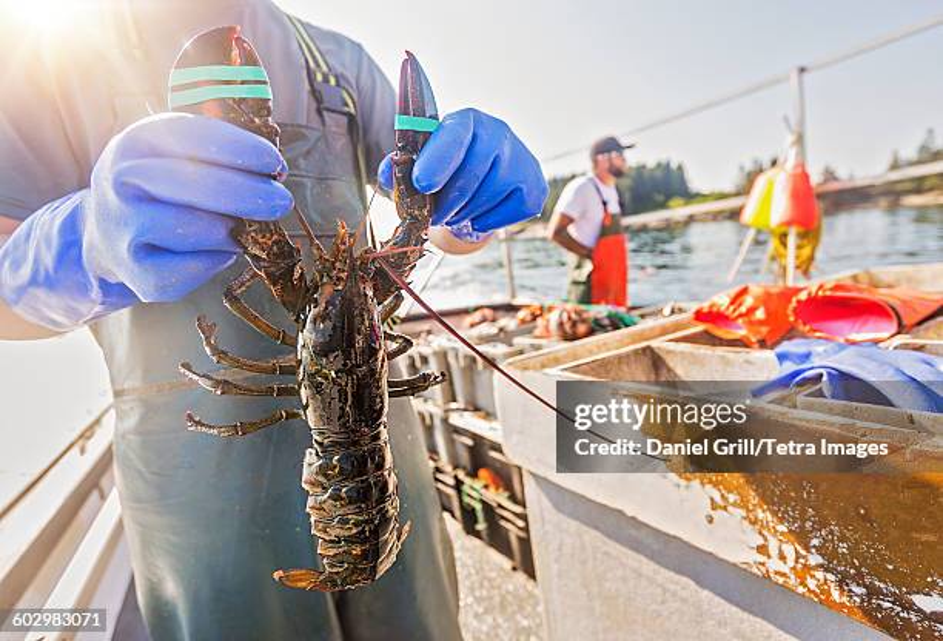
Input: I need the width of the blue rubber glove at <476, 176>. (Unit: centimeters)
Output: About 14 cm
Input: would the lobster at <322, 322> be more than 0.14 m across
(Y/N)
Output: Y
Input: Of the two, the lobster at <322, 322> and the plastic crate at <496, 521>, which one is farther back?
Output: The plastic crate
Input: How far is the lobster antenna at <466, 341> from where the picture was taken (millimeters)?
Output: About 452 mm
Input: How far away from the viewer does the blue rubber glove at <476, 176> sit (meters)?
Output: About 0.48 m
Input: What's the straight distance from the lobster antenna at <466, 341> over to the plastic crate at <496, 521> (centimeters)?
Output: About 63 cm
